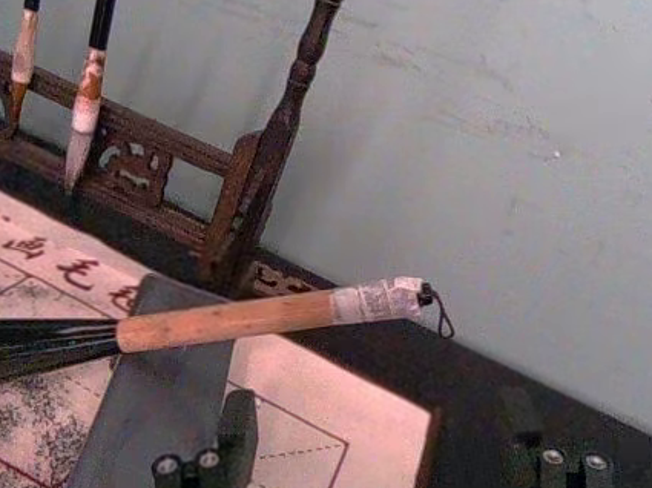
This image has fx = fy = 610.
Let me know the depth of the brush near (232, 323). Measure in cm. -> Estimated at 22 cm.
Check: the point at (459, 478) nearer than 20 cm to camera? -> Nope.
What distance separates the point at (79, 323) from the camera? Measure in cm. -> About 23 cm from the camera.
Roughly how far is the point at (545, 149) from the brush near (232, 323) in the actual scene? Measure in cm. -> About 25 cm.
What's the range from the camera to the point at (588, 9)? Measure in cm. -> It's about 34 cm away.
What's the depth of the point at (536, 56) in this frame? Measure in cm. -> Its depth is about 36 cm.
